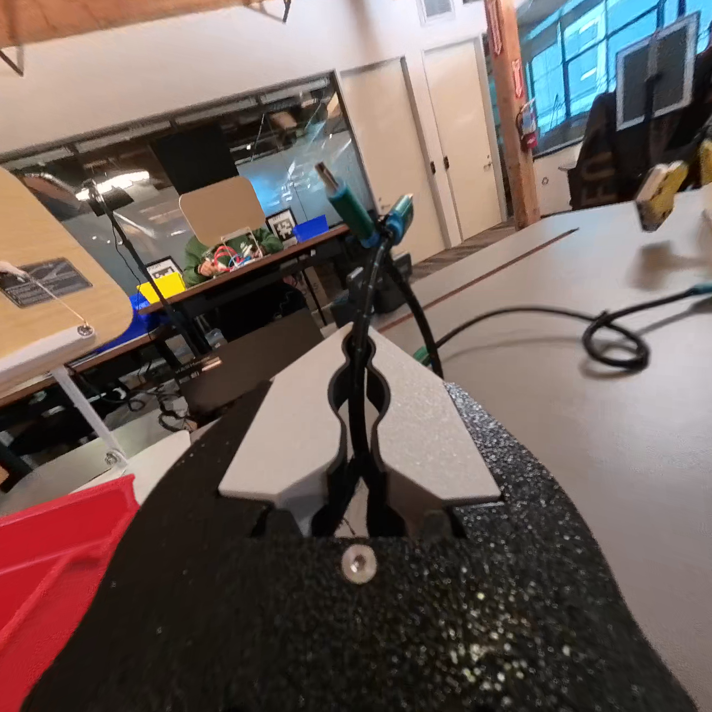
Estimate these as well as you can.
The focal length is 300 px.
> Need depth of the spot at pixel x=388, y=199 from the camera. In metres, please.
4.07 meters from the camera.
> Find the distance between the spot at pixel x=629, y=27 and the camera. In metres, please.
It's roughly 3.60 meters from the lens.
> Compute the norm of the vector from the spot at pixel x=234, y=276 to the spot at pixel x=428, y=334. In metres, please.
That's roughly 1.53 meters.
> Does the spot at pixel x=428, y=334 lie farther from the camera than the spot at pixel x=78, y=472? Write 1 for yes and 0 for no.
0
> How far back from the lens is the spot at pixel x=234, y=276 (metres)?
The spot at pixel x=234, y=276 sits about 1.49 meters away.
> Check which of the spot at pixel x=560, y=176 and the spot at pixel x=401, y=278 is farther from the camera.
The farther one is the spot at pixel x=560, y=176.
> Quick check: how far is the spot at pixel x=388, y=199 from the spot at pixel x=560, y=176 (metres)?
2.13 meters
